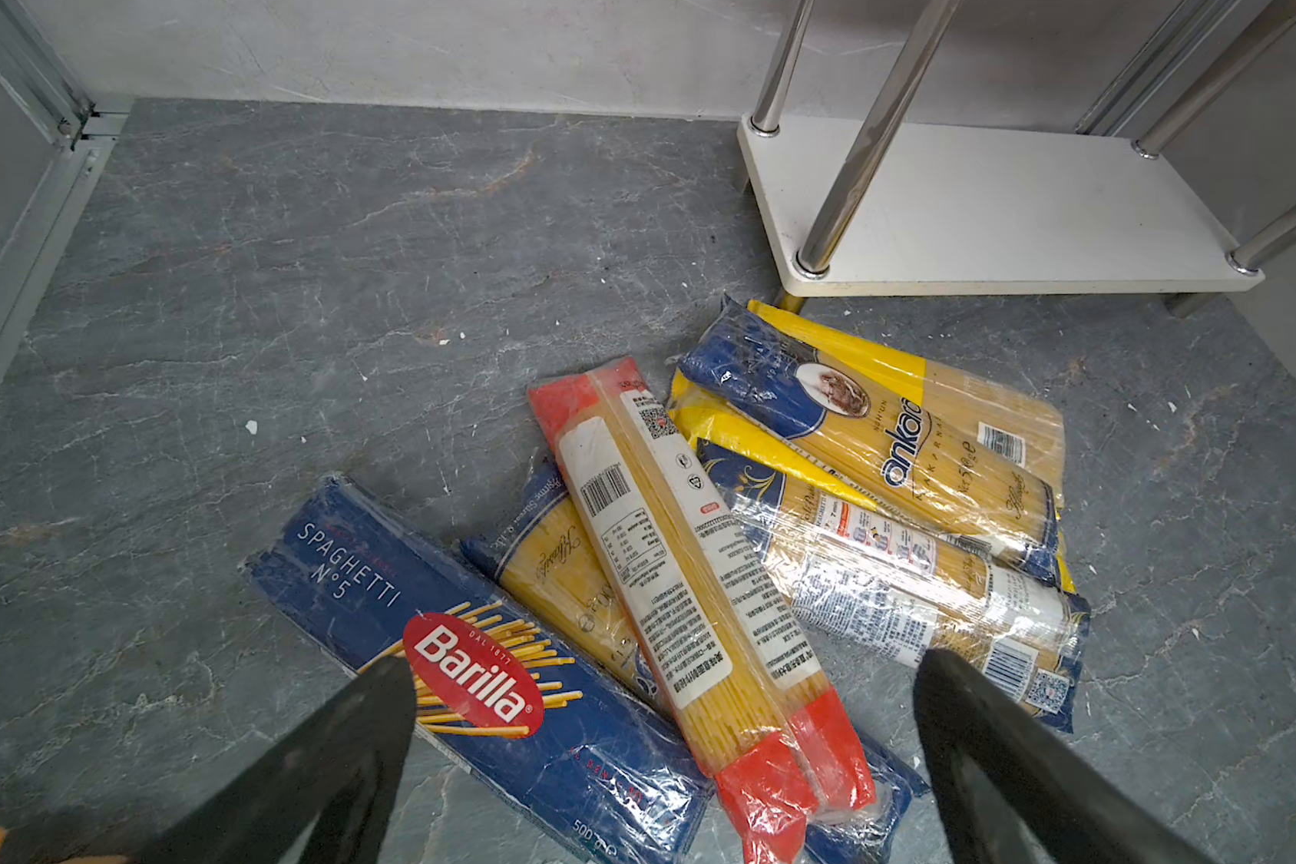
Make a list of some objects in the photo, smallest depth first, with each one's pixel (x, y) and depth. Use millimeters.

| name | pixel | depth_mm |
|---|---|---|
| blue yellow pasta package | [847, 569] | 325 |
| blue yellow pasta package | [881, 442] | 347 |
| blue yellow pasta package | [1027, 430] | 405 |

